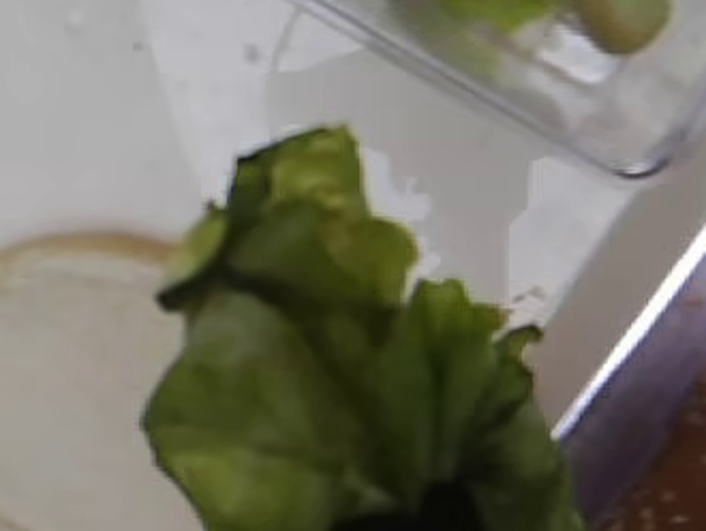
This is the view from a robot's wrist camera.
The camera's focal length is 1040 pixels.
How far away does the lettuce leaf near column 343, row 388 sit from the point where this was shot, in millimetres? The depth is 109 millimetres.
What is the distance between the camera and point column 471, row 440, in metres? Maybe 0.112 metres.
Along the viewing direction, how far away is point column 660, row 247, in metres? 0.219 metres or so.
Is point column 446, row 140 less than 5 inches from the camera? No.
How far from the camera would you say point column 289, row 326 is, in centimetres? It's about 11.0 centimetres away.
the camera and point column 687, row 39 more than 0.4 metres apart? No.
